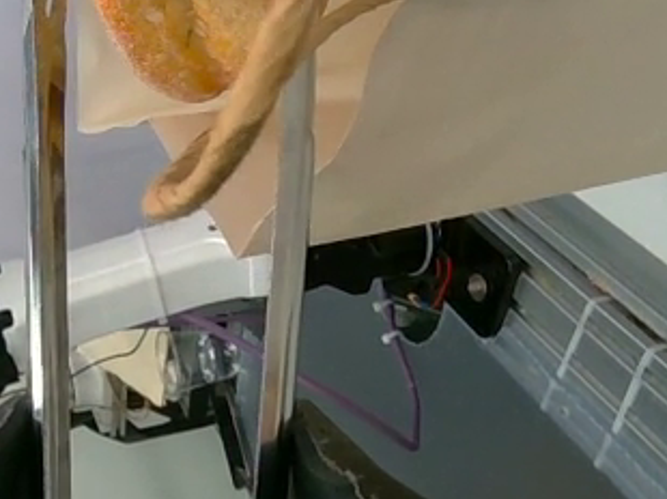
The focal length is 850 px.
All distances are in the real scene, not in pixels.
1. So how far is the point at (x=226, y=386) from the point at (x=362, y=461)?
It comes to 106.9 centimeters.
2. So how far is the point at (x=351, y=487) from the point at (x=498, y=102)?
It comes to 18.3 centimeters.
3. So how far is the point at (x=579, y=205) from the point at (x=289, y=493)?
It comes to 45.8 centimeters.
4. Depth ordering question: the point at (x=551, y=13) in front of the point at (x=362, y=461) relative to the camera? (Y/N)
N
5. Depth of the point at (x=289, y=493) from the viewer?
12.1 centimeters from the camera.
